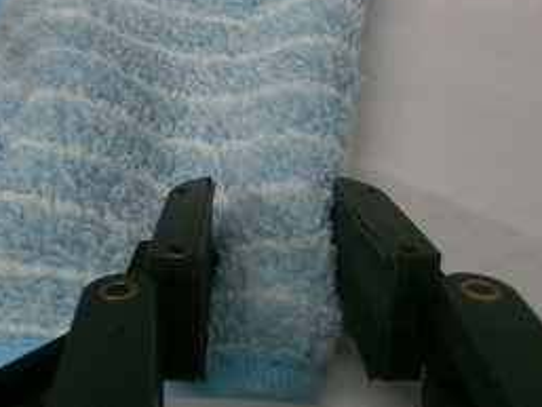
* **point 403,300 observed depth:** 7 centimetres.
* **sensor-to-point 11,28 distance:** 14 centimetres.
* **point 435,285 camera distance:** 7 centimetres.
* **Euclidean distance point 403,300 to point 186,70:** 9 centimetres.
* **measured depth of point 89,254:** 10 centimetres.
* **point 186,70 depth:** 13 centimetres.
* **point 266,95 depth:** 11 centimetres.
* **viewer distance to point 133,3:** 14 centimetres.
